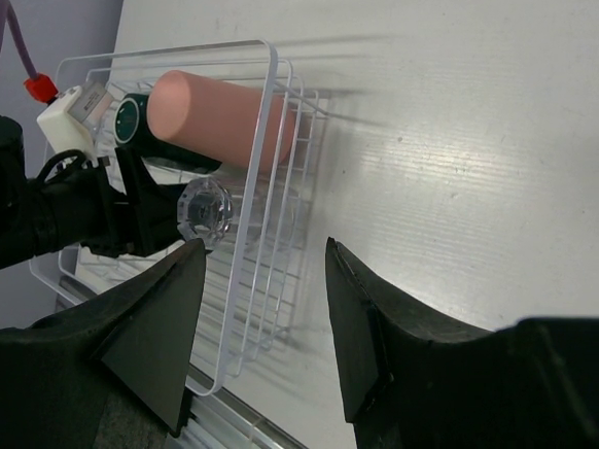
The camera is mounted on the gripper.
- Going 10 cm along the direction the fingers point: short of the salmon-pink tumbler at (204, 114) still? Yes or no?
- Yes
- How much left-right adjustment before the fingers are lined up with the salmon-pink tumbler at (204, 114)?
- Left 2.3 in
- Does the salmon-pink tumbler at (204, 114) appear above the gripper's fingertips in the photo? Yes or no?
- Yes
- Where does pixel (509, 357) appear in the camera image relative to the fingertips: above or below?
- Below
